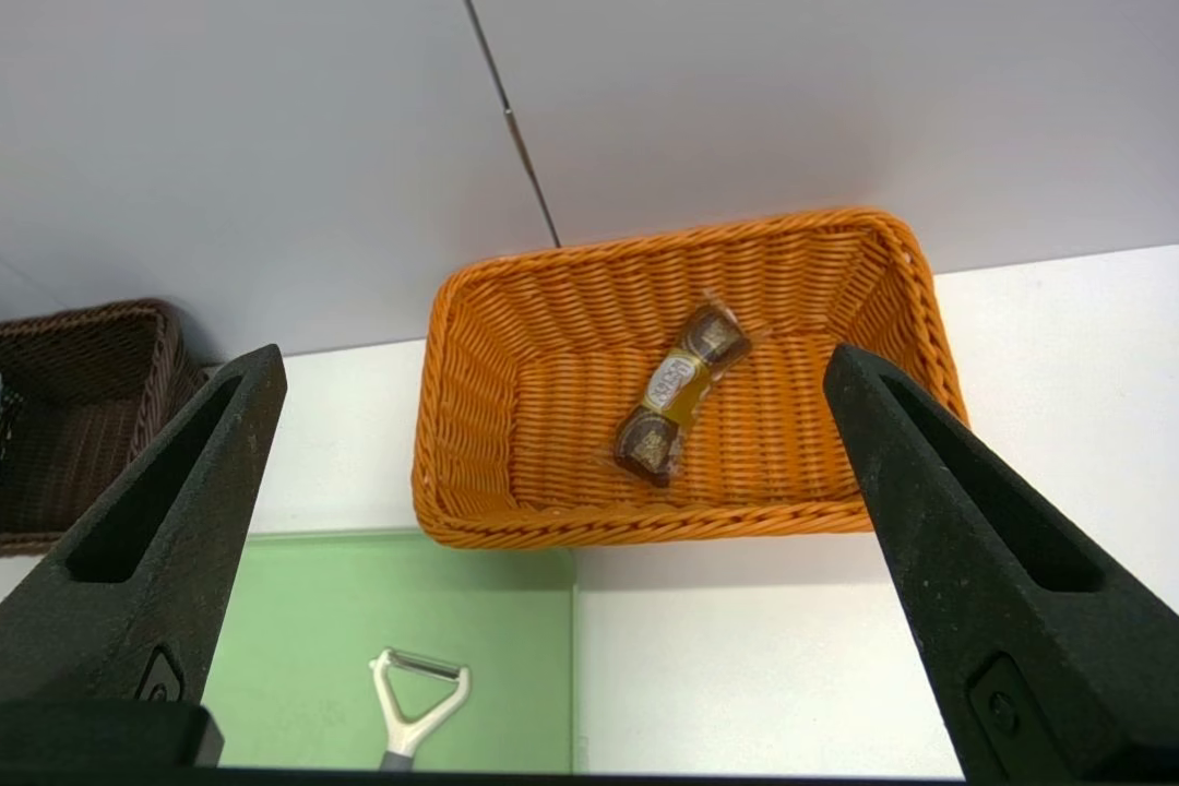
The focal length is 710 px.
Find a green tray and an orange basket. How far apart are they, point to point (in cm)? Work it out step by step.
Green tray: pixel (311, 634), depth: about 49.4 cm
Orange basket: pixel (486, 479), depth: about 47.1 cm
Difference across the image: about 16.5 cm
Depth difference = 49.4 - 47.1 = 2.3 cm
Total distance = sqrt(difference across the image^2 + depth difference^2) = sqrt(16.5^2 + 2.3^2) = 16.7 cm
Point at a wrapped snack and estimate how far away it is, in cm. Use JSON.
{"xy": [680, 391], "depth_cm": 43.8}
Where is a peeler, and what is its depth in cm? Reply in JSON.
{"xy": [411, 699], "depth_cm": 45.2}
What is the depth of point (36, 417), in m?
0.672
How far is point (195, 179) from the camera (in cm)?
43.6
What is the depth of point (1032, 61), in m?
0.340
